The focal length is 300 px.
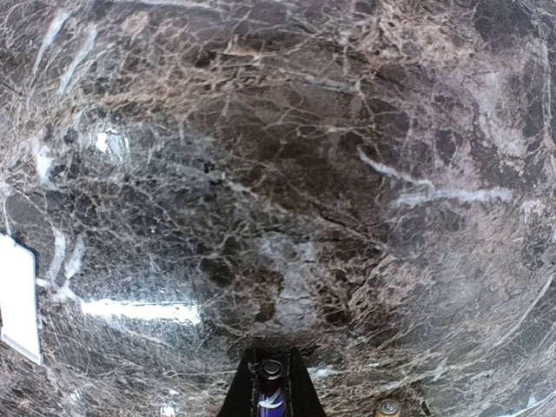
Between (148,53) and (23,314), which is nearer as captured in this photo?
(148,53)

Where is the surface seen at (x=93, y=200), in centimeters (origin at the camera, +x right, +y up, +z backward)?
(-5.5, 0.3, -8.2)

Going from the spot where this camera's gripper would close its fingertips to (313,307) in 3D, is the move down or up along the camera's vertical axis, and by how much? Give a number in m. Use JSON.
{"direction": "up", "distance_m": 0.021}

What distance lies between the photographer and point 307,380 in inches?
2.82

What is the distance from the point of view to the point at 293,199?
8.1 centimetres

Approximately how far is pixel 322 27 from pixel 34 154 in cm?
9.9

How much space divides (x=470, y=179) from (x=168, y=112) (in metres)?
0.093

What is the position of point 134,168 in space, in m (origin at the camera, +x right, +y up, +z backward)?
(-0.039, 0.012, -0.079)

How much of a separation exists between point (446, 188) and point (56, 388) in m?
0.194

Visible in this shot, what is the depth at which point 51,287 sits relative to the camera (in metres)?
0.090

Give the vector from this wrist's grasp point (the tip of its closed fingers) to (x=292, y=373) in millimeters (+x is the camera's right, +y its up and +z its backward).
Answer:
(6, 5, 17)

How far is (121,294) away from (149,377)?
40 millimetres

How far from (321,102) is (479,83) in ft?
0.175

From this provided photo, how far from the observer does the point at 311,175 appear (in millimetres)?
80

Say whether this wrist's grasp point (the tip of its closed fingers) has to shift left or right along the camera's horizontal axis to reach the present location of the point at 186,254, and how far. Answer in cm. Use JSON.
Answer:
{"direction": "left", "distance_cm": 2.5}

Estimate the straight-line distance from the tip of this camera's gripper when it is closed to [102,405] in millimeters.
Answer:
93

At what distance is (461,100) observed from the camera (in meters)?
0.073

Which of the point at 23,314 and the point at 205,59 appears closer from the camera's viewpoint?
the point at 205,59

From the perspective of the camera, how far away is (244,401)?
0.207ft

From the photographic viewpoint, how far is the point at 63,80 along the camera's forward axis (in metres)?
0.072

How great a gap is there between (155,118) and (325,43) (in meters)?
0.051

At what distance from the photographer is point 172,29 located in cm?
6.9

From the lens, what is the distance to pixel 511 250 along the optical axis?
0.280 ft

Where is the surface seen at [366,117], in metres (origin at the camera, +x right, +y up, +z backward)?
(0.026, 0.025, -0.075)
